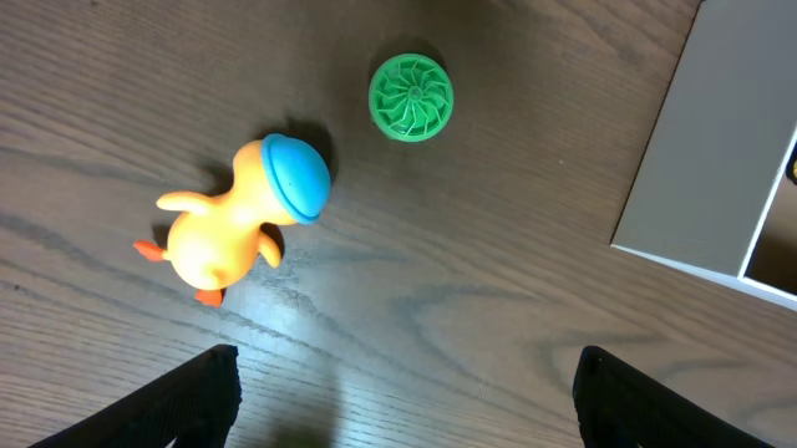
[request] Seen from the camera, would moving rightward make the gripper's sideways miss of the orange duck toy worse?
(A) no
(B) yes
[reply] (B) yes
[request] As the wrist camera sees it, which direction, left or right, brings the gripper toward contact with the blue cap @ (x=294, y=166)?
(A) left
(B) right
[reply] (A) left
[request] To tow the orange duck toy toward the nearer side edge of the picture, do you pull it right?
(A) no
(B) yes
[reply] (A) no
